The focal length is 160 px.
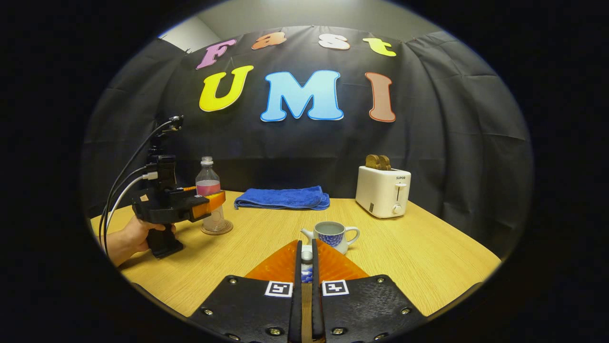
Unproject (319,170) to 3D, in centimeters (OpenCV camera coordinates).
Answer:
(5.8, -2.4, 63.6)

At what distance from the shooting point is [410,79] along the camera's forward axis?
53.6cm

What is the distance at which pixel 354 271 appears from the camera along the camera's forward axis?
0.269 feet

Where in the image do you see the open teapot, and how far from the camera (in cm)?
(331, 236), 22.9 cm

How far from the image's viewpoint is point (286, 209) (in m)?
0.506

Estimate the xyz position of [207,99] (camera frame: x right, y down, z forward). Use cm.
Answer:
(-49.5, -43.7, 56.3)

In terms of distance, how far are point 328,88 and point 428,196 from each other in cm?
73.7

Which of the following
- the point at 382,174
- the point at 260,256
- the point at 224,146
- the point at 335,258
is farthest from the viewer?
the point at 224,146

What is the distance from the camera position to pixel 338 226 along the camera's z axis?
266mm

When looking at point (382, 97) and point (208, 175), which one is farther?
point (382, 97)

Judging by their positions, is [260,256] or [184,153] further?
[184,153]

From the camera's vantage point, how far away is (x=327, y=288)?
2.41 inches

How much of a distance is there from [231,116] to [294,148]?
0.342 metres

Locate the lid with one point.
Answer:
(307, 256)

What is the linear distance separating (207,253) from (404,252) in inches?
15.96

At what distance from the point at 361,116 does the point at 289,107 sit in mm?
318

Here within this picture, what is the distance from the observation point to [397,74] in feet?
1.774

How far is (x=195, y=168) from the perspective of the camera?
0.641m

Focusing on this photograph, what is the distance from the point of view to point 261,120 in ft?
1.949
